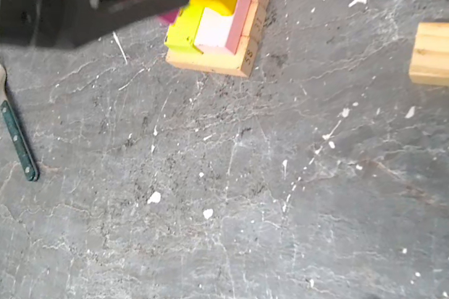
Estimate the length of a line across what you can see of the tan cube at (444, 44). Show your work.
Real size: about 3.2 cm
Edge pixels: (441, 85), (447, 22)
Apparent size = sqrt((447 - 441)^2 + (85 - 22)^2) = 63 px
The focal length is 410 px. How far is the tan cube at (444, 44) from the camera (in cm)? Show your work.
Depth = focal length * real size / apparent size = 410 * 3.2 / 63 = 20.8 cm
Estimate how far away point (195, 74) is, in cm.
33.2
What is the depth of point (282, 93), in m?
0.283
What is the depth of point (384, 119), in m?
0.241
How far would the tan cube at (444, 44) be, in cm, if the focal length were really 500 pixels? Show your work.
Depth = focal length * real size / apparent size = 500 * 3.2 / 63 = 25.4 cm
